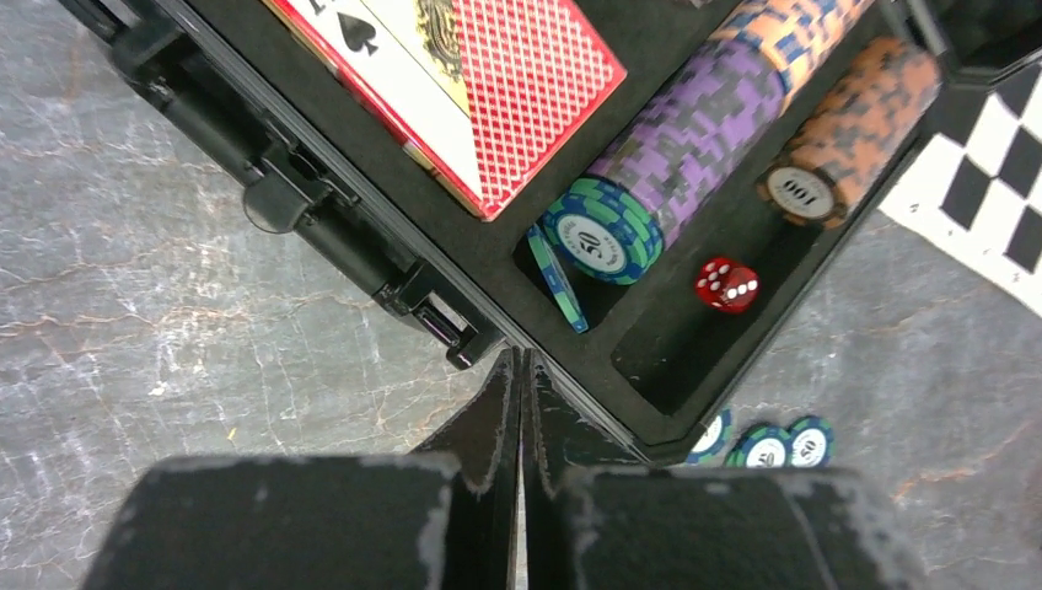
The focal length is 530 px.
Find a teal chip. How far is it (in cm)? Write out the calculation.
Position in the image: (562, 291)
Opposite edges: (531, 228), (582, 331)
Apparent size = √((582 − 531)² + (331 − 228)²) = 115 px
True size ≈ 3.9 cm
Depth = focal length × true size / apparent size = 530 × 3.9 / 115 = 18.0 cm
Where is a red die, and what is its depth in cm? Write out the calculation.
Position in the image: (729, 282)
Opposite edges: (699, 273), (754, 298)
Apparent size = √((754 − 699)² + (298 − 273)²) = 60 px
True size ≈ 2.4 cm
Depth = focal length × true size / apparent size = 530 × 2.4 / 60 = 21.2 cm
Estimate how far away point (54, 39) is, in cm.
17.4
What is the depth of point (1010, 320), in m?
0.355
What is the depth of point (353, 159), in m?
0.148
